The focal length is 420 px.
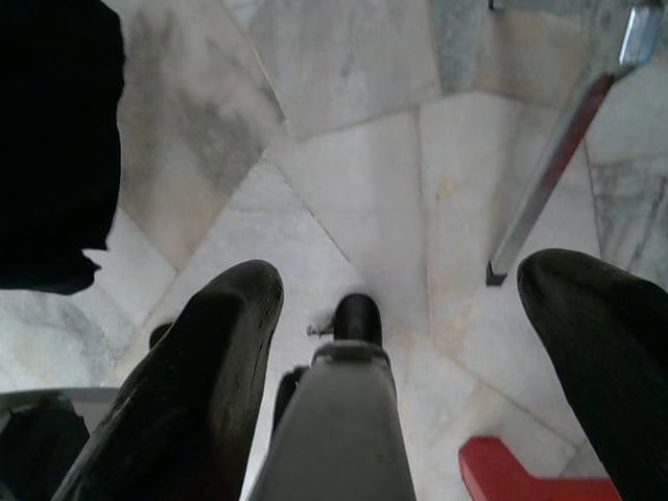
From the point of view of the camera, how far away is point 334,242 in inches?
25.67

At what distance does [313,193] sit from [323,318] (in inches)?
7.61

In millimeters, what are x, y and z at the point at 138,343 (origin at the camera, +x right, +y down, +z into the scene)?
(-319, 159, 680)

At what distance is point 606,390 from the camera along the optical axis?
0.236 feet

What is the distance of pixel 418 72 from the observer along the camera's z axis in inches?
25.13

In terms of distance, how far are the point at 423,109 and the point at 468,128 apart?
2.88 inches

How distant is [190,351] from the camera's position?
0.063m

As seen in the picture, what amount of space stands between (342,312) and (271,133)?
0.297 meters

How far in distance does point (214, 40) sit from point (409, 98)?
0.323 m

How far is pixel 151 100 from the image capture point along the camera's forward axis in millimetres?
679

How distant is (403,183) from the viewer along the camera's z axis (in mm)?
642

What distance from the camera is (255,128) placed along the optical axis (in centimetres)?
66.2

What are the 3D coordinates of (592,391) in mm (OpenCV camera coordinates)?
(46, 27, 76)

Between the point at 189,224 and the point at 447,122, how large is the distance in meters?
0.428

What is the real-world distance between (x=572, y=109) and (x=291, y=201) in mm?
404

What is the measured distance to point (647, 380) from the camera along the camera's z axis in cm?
6.3

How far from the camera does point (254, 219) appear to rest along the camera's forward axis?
0.662 m

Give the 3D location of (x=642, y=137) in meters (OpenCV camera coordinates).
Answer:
(0.443, -0.156, 0.613)
